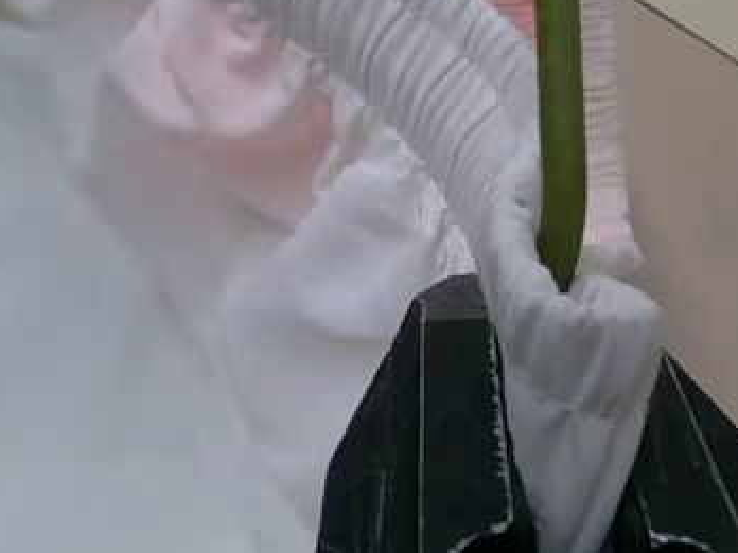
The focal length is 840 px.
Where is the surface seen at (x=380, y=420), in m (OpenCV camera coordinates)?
(0.001, 0.011, 0.065)

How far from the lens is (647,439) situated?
0.201 ft

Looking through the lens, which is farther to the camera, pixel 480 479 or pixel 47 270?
pixel 47 270

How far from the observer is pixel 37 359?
27.3cm

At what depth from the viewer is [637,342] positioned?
0.196 feet

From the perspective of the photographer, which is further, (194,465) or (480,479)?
(194,465)

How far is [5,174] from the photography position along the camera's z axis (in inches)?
12.08

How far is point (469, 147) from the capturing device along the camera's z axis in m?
0.076

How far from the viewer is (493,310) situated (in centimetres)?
6.7

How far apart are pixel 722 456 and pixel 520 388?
1.6cm

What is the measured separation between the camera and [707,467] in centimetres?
5.9

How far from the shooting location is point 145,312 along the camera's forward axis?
27.3 cm

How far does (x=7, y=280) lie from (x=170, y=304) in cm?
6.3

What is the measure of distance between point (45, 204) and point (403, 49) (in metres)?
0.245

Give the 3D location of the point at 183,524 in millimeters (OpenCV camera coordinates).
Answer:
(-52, 70, 246)

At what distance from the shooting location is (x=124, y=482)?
0.827 ft

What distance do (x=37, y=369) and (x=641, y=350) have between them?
0.245 m

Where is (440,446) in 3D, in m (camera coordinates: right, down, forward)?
(0.005, 0.012, 0.060)

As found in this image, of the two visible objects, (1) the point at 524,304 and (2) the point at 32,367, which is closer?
(1) the point at 524,304

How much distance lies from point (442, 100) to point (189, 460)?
199 millimetres
